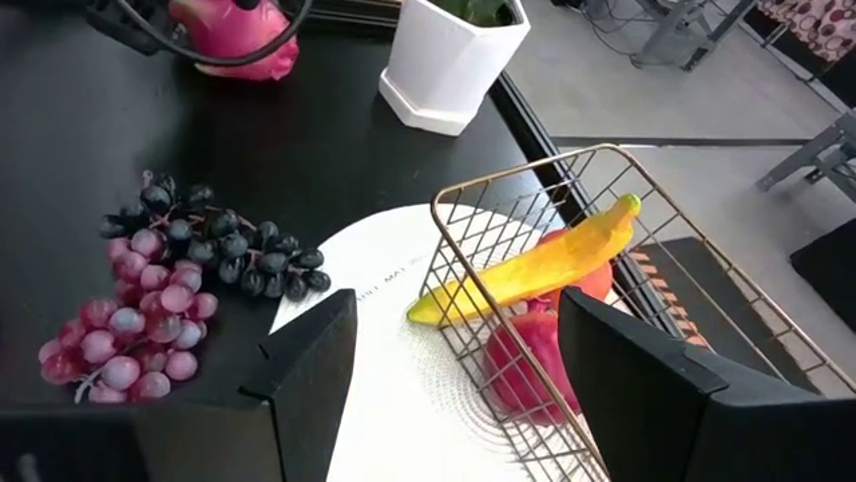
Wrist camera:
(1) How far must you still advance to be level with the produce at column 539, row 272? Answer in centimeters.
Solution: Approximately 20.7 cm.
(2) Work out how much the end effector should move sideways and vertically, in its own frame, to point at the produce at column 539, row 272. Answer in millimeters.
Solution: Right 76 mm / down 87 mm.
